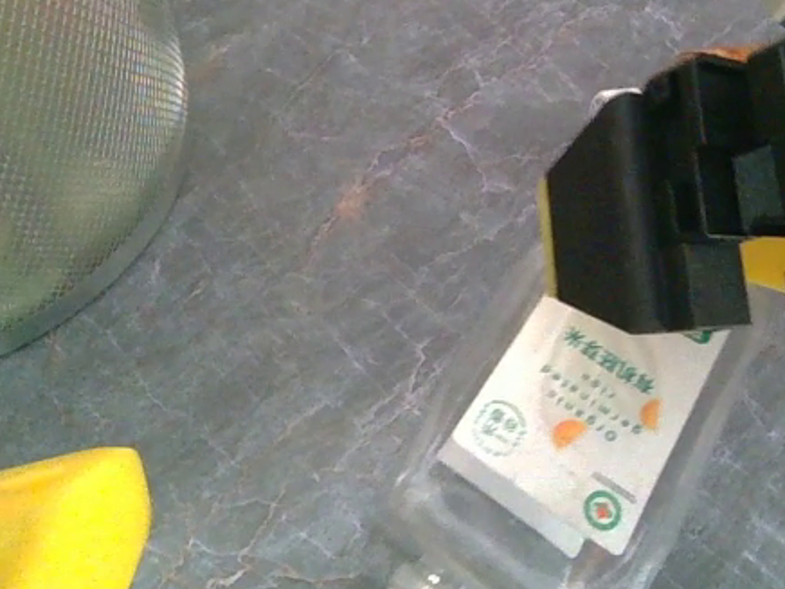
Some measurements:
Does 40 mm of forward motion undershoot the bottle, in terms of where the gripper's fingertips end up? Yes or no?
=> yes
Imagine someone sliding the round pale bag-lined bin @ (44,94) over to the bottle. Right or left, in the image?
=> right
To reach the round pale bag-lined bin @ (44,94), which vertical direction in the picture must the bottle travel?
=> up
